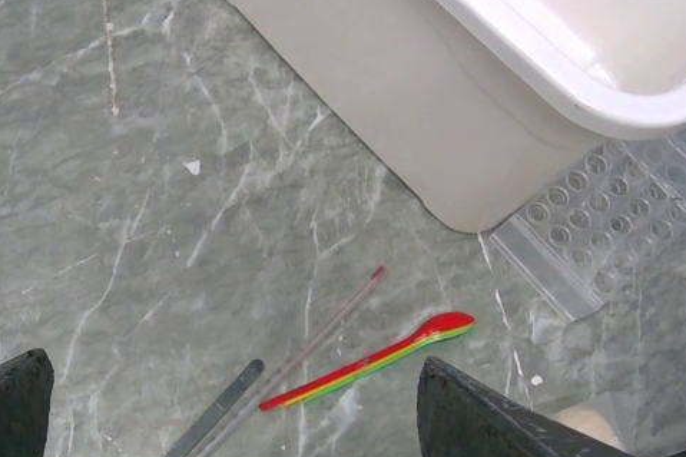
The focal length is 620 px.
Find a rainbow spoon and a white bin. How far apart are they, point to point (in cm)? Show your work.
Rainbow spoon: at (444, 325), depth ~ 38.5 cm
White bin: at (494, 56), depth ~ 26.8 cm
Gap in the image plane ~ 12.4 cm
Depth gap = 38.5 - 26.8 = 11.7 cm
Distance = sqrt(gap in the image plane**2 + depth gap**2) = sqrt(12.4**2 + 11.7**2) = 17.0 cm
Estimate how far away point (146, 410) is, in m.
0.365
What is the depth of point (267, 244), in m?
0.400
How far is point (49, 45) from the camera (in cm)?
43.3
